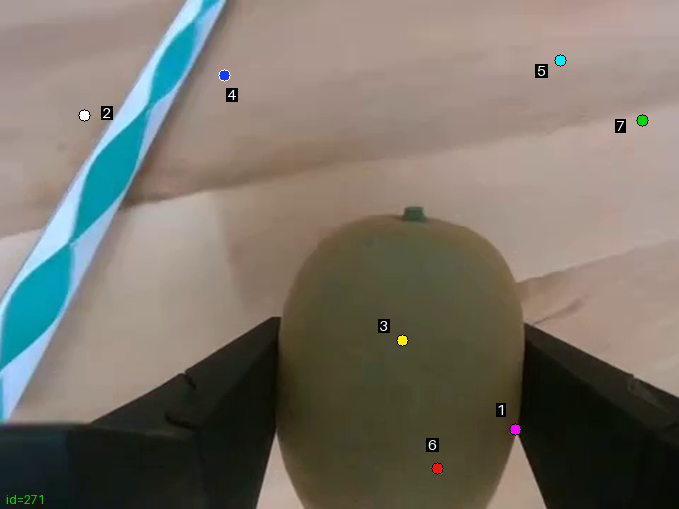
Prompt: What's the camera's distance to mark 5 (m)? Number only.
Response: 0.125

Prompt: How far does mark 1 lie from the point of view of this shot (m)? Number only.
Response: 0.088

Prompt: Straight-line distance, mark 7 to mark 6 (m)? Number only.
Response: 0.119

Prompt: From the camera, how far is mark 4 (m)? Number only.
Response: 0.113

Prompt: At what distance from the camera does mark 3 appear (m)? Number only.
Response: 0.076

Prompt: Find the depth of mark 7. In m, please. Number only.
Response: 0.131

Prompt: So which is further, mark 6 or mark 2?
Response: mark 2

